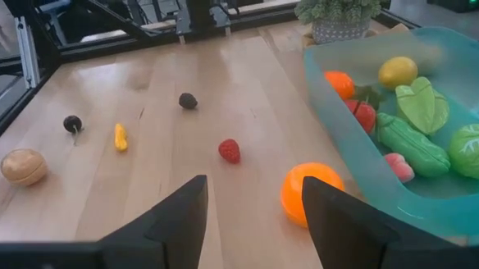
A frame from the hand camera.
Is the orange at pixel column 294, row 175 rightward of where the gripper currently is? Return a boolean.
True

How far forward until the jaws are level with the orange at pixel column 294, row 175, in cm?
11.1 centimetres ahead.

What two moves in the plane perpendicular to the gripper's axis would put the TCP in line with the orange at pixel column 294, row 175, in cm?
It's 4.3 centimetres right and 5.0 centimetres down.

